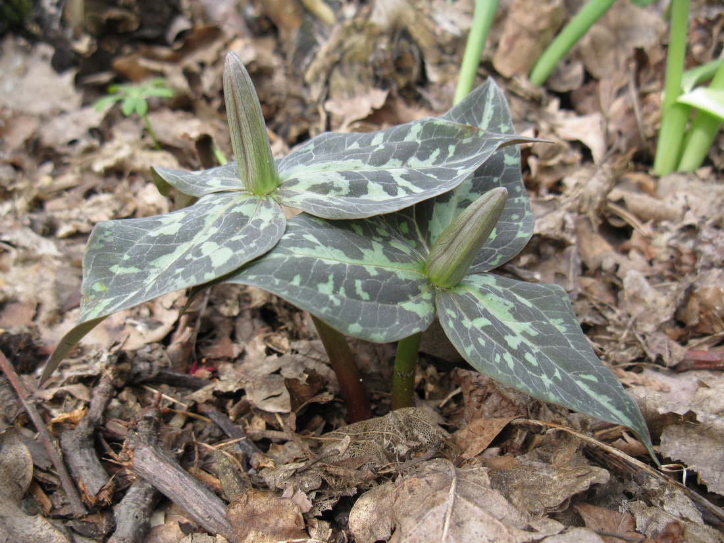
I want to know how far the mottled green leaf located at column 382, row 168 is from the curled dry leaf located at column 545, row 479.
Roughly 114 mm.
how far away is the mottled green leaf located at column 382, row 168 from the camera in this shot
Around 196 mm.
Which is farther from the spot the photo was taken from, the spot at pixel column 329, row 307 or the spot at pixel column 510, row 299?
The spot at pixel column 510, row 299 is farther.
